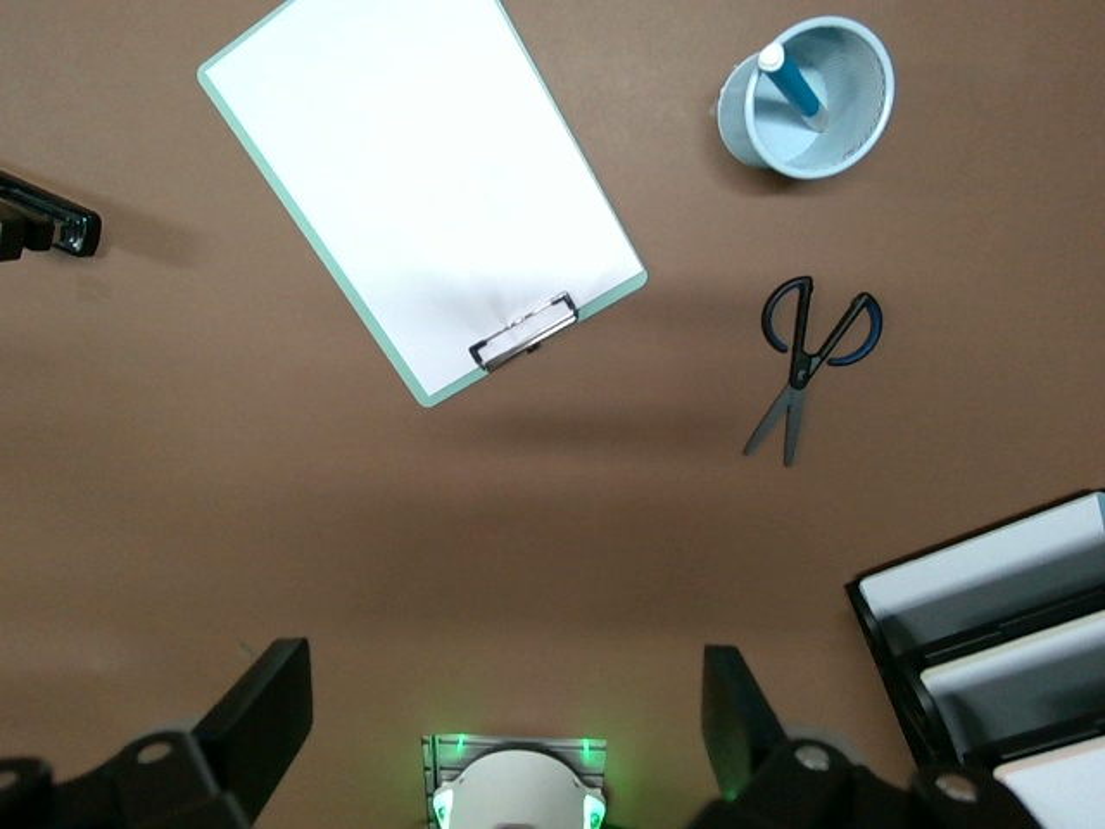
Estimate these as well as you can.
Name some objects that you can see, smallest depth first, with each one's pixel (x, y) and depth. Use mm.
- blue marker: [774, 63]; 383 mm
- light blue cup: [846, 66]; 432 mm
- black stapler: [31, 218]; 491 mm
- clipboard with white paper: [420, 149]; 509 mm

